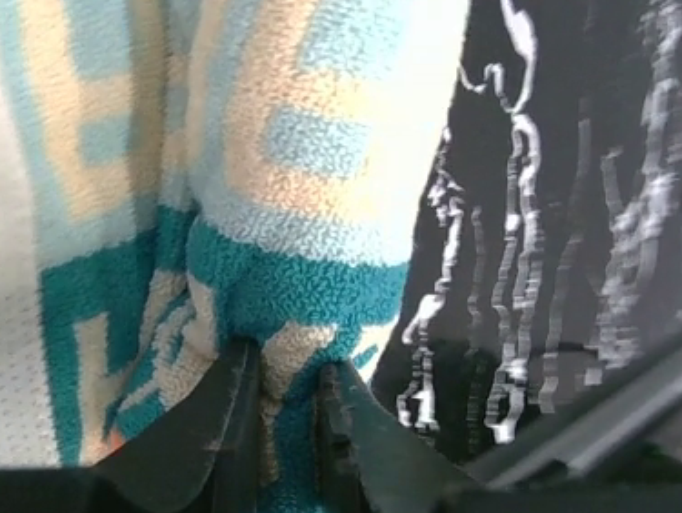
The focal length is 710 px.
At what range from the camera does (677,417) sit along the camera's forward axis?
477 mm

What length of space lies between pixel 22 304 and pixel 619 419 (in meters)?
0.366

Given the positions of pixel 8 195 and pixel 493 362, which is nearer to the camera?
pixel 8 195

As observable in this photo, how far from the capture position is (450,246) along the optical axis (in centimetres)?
25.7

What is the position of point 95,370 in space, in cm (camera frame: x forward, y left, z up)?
(15.2, 5.4, -2.5)

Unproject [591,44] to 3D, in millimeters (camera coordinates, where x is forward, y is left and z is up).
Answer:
(301, -104, 88)

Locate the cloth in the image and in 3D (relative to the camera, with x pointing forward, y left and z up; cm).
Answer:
(240, 140), at (12.5, 1.8, 2.0)

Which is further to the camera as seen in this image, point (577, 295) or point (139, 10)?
point (577, 295)

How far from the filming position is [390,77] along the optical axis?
126mm

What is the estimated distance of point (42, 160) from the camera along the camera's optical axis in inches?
5.18

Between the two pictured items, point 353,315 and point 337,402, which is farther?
point 353,315

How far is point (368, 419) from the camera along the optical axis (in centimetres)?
10.2

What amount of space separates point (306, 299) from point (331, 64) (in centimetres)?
4.1

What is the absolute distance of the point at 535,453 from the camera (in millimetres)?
350

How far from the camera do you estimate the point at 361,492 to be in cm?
7.9

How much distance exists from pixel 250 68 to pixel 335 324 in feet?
0.158

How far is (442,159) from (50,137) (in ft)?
0.468

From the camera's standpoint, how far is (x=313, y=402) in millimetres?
133
